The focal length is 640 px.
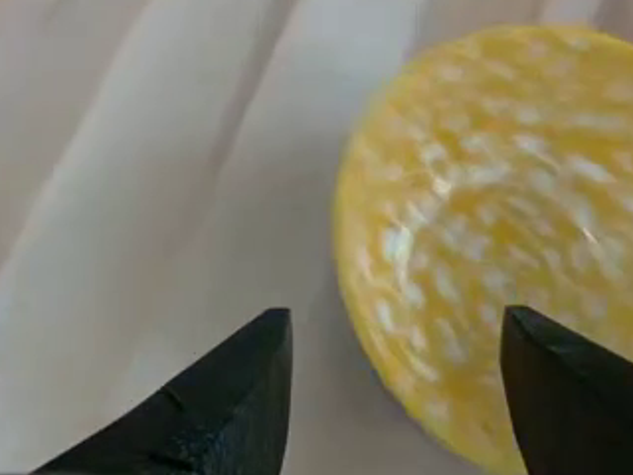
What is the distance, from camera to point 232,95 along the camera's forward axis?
209 mm

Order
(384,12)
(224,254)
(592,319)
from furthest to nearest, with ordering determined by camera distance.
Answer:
(384,12)
(224,254)
(592,319)

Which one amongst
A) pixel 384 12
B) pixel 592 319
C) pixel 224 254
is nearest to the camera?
pixel 592 319

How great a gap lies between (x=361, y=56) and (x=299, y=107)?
3.0 centimetres

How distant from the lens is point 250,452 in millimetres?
73

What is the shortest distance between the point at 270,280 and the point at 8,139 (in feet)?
0.29

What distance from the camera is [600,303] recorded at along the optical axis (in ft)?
0.57

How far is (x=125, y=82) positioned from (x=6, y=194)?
0.05m

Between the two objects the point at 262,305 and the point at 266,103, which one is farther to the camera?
the point at 266,103

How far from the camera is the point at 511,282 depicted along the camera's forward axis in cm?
17.5

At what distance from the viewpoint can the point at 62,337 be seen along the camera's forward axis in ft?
0.59

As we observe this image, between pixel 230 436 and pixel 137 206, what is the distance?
139mm

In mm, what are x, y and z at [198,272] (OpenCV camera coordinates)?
(-34, 10, 190)

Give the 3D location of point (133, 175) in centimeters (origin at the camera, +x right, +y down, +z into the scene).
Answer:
(-5.5, -1.9, 19.7)

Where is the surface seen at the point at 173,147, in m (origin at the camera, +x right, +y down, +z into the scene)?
(-0.044, -0.028, 0.201)

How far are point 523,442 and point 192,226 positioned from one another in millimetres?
124

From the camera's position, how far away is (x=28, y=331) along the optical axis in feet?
0.59

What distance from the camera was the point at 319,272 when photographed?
0.636 feet

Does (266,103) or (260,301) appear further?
(266,103)

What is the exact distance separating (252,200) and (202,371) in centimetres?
12.2

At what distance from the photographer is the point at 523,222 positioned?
180 mm

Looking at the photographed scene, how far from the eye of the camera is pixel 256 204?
0.20m

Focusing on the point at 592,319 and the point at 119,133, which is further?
the point at 119,133
